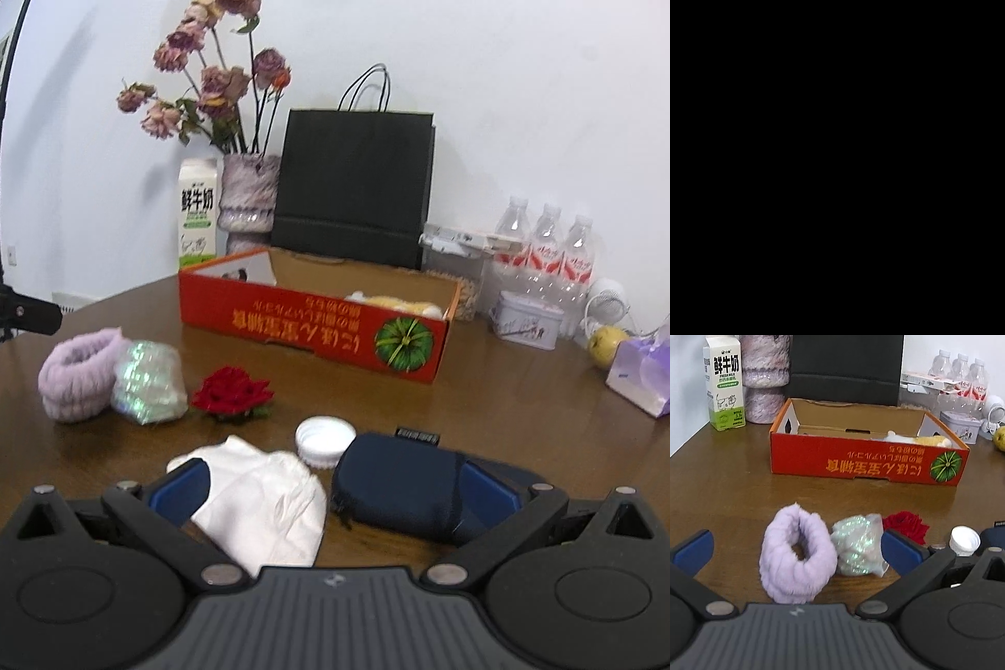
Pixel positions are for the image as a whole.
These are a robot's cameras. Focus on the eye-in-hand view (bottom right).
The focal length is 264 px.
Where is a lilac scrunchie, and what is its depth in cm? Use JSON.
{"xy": [797, 561], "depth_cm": 20.1}
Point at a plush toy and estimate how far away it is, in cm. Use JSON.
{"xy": [919, 439], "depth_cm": 40.9}
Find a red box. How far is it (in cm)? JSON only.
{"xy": [866, 460], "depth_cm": 39.4}
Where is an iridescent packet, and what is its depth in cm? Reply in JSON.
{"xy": [857, 545], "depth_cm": 21.8}
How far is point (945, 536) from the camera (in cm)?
29.5
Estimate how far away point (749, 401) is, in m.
0.629
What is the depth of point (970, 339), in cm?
58.0
